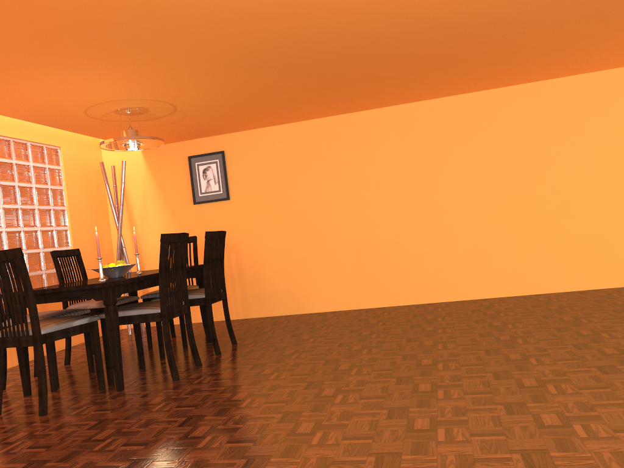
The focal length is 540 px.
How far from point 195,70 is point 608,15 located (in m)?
2.33

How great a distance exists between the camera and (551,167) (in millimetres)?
4358

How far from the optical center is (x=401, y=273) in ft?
15.3

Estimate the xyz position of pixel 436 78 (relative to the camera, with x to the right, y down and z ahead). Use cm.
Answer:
(90, -112, 392)

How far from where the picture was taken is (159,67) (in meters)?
2.98

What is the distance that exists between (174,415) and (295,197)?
111 inches

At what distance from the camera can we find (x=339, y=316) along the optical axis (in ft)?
14.7

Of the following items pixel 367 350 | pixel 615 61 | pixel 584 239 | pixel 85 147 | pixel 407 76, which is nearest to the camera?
pixel 367 350

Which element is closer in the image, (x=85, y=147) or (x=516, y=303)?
(x=516, y=303)

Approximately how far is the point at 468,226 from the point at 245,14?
2793 millimetres

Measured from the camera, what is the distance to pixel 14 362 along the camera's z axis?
3.95m

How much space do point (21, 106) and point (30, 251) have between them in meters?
1.31

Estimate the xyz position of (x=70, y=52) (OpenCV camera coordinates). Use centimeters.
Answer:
(-117, -88, 262)

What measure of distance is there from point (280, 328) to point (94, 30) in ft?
8.43

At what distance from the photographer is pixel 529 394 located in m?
2.05

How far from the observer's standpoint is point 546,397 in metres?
2.00

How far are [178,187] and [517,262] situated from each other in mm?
3101

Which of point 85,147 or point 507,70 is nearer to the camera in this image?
point 507,70

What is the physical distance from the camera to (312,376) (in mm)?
2676

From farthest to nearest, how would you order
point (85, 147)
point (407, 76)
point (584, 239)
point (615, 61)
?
point (85, 147), point (584, 239), point (615, 61), point (407, 76)

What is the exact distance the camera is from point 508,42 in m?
3.26

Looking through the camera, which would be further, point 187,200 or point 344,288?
point 187,200

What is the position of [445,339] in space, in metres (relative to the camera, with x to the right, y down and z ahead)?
(0.78, 0.62, 3.17)
